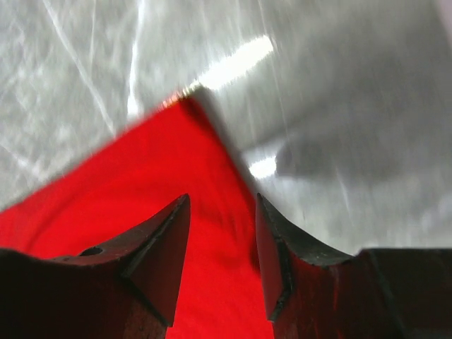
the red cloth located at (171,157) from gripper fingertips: 5.0 cm
